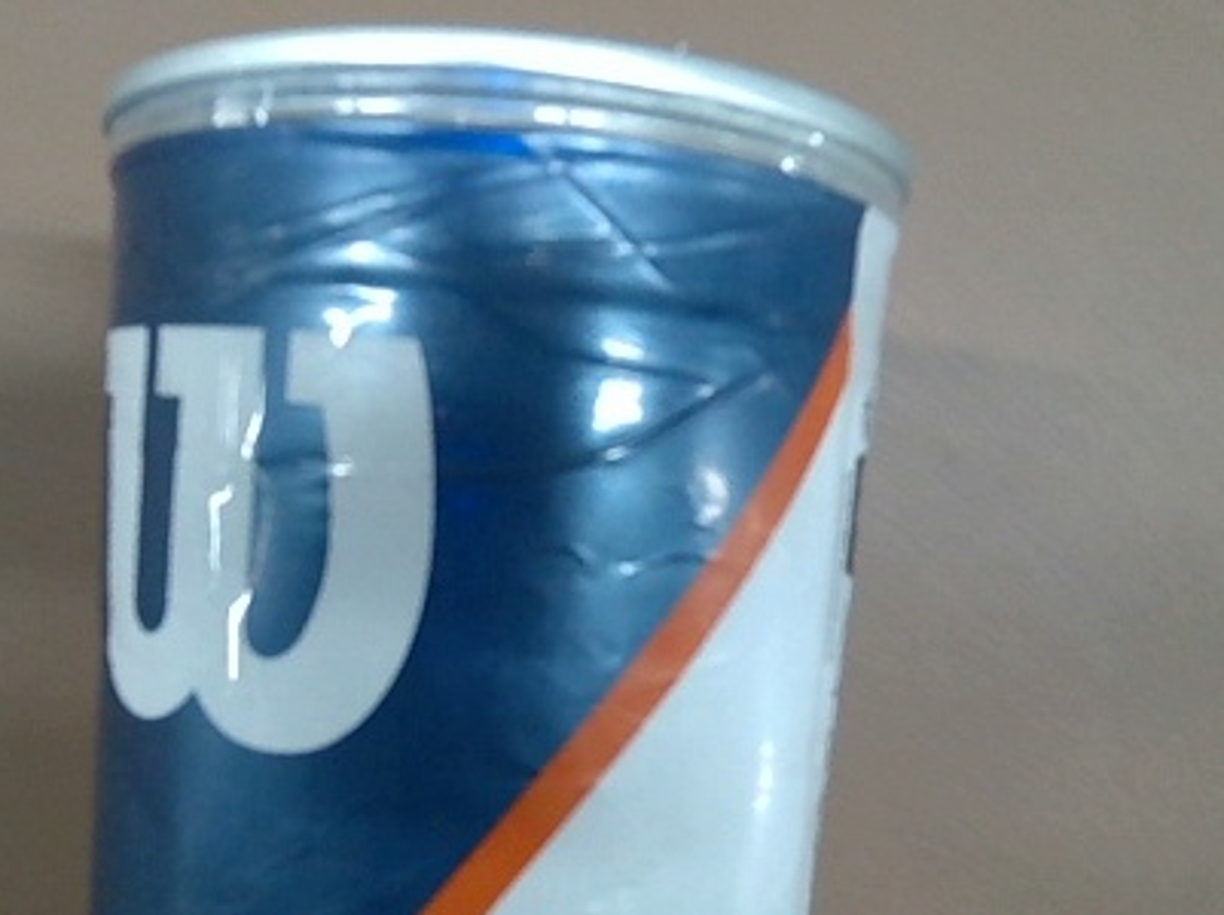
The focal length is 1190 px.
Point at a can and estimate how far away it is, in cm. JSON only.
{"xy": [499, 327], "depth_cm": 8.5}
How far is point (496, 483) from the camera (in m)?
0.086
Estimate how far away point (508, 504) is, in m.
0.086
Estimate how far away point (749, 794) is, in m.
0.096
